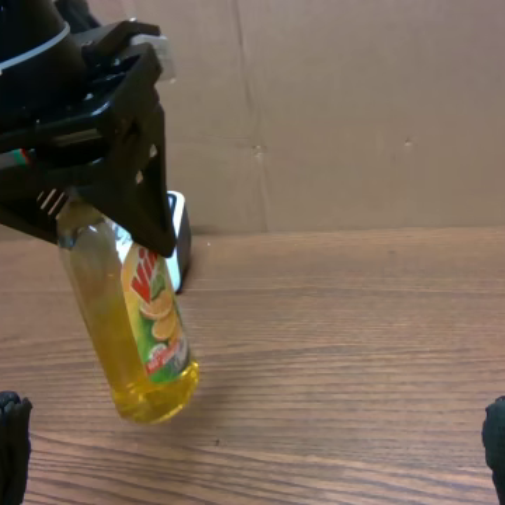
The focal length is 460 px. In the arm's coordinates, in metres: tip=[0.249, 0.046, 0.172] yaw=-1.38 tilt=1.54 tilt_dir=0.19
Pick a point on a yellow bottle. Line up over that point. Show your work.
Yellow bottle: pixel (149, 344)
Spot straight below the gripper: below the picture
Offset right in the picture ~ -0.075 m
Offset up in the picture ~ 0.132 m
Picture right, in the arm's axes = (cos(yaw), sin(yaw)) = (cos(-1.38), sin(-1.38)) = (0.190, -0.982)
Picture up, in the arm's axes = (-sin(yaw), cos(yaw)) = (0.982, 0.190)
Move = offset right * picture right + offset up * picture up = -0.075 * (0.190, -0.982) + 0.132 * (0.982, 0.190) = (0.115, 0.099) m
Goal = tip + move = (0.249, 0.046) + (0.115, 0.099) = (0.364, 0.145) m
Length of the move = sqrt(0.115**2 + 0.099**2) = 0.152 m
Lined up before moving (within 0.02 m)? 0.152 >= 0.02, so no
